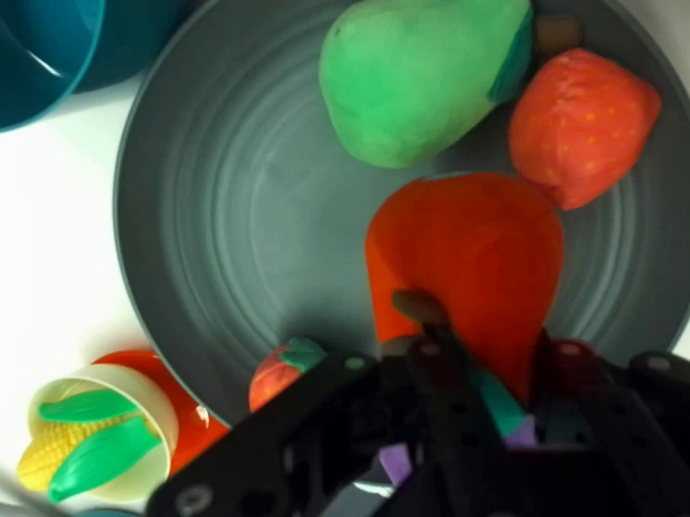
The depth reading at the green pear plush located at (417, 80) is 17 cm.
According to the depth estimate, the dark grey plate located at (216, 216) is 26 cm from the camera.
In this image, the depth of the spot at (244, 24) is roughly 21 cm.
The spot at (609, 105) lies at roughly 17 cm from the camera.
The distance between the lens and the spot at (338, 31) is 17 cm.
